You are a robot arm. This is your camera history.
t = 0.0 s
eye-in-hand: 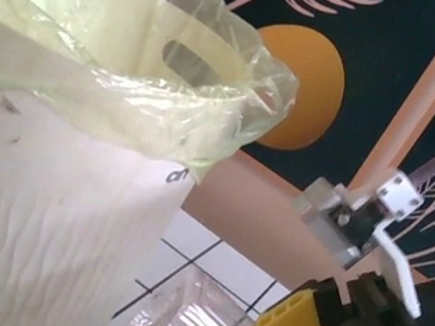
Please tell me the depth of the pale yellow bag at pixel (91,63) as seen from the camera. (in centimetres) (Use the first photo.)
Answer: 33.0
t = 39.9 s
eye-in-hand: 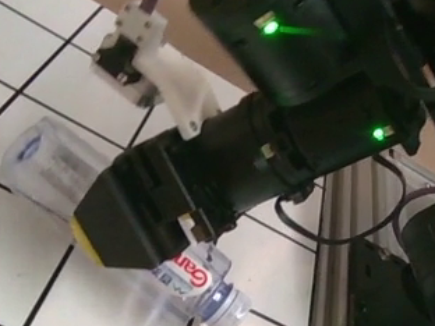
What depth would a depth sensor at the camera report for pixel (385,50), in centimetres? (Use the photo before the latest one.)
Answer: 72.7
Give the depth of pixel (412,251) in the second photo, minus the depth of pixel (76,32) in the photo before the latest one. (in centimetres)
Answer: -14.6
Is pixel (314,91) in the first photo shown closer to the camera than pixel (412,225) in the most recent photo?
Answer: no
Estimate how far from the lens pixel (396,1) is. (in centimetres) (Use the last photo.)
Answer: 28.2
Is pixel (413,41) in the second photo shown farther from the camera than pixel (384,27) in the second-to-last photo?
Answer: no
